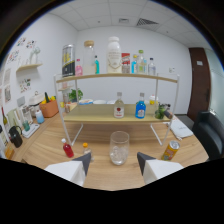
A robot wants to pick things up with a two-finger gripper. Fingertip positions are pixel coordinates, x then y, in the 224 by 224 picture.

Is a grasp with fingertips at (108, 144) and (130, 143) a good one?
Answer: Yes

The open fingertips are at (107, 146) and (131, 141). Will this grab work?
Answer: Yes

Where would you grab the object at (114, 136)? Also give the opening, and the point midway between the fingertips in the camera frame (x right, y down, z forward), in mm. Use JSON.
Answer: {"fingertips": [[107, 142], [131, 143]], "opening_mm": 83, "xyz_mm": [27, 106, 287]}

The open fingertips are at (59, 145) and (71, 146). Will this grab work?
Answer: Yes

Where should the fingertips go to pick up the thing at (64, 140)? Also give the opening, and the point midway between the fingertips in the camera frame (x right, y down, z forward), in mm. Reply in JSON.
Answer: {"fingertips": [[62, 145], [69, 144]], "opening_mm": 33, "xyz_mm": [-197, 139, 316]}

